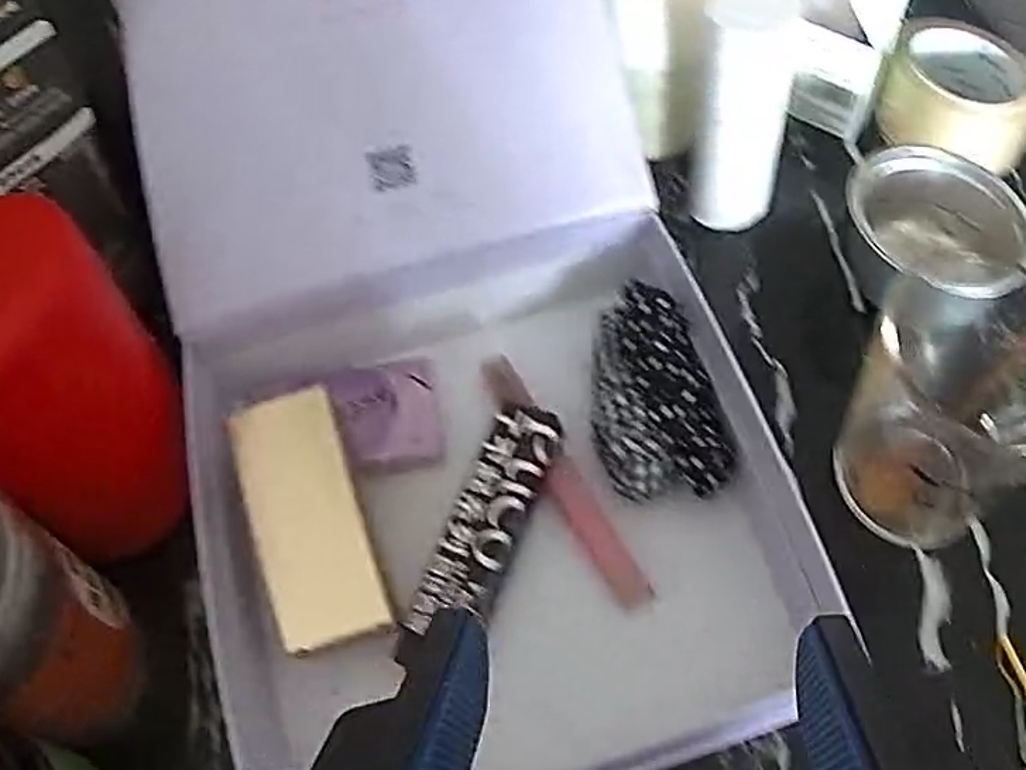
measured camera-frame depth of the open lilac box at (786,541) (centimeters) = 33
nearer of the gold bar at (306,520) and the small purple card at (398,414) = gold bar
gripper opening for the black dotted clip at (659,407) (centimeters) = 5
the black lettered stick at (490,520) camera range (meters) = 0.34
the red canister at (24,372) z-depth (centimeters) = 25
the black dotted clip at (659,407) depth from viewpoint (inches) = 14
